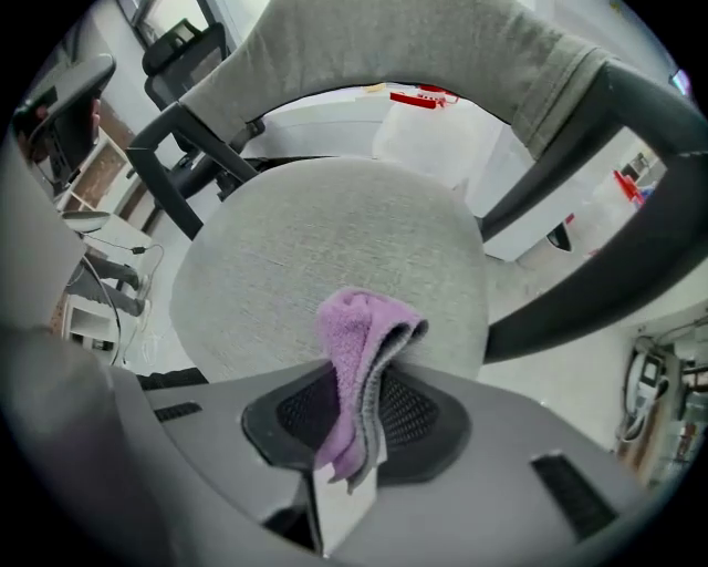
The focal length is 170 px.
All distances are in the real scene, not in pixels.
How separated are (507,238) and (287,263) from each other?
0.69 metres

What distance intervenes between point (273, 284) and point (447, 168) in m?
0.49

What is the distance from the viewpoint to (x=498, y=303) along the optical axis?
52.1 centimetres

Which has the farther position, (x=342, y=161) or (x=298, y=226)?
(x=342, y=161)

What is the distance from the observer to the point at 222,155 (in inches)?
8.92

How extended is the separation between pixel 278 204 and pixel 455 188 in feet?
1.62

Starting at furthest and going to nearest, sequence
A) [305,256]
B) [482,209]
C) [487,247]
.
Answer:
[487,247]
[482,209]
[305,256]

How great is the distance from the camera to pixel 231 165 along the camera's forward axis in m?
0.25

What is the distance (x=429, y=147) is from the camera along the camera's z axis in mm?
331

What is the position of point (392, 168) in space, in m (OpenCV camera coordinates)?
(0.050, -0.152, 0.206)

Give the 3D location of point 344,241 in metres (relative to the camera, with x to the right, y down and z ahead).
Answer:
(-0.012, -0.038, 0.171)

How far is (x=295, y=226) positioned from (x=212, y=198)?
1454 mm

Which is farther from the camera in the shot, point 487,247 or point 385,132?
point 487,247

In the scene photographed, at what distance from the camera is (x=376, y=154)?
1.349ft

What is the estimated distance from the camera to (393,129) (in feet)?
1.09

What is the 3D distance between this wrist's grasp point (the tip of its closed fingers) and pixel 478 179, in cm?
52.0

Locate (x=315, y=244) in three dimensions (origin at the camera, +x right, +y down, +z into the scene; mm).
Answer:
(-44, -37, 175)

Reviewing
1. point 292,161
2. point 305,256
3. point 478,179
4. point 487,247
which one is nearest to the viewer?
point 305,256

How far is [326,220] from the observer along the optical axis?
184mm

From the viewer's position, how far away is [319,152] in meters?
0.89

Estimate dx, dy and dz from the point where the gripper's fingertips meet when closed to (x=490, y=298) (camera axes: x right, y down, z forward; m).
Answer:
(0.518, 0.025, 0.428)

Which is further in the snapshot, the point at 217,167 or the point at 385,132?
the point at 217,167

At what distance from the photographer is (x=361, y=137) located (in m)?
0.75

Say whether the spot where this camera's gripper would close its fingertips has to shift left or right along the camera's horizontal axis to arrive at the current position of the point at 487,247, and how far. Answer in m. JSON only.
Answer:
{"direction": "right", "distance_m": 0.515}

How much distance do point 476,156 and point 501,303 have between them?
0.52 meters

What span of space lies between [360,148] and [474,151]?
27.55 inches
